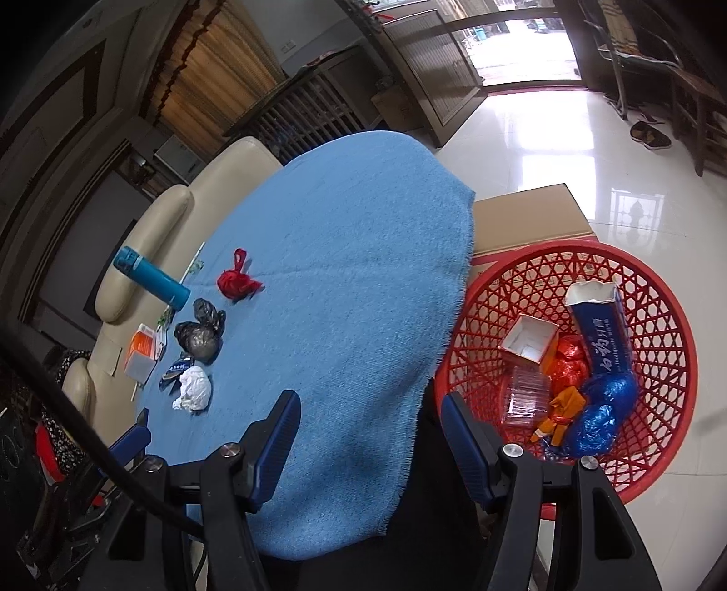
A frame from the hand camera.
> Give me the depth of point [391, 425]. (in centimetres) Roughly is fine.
Approximately 21 cm.
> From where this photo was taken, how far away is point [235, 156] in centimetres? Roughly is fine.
Depth: 84 cm.
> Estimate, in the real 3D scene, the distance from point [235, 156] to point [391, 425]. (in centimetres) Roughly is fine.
Estimated: 108 cm.
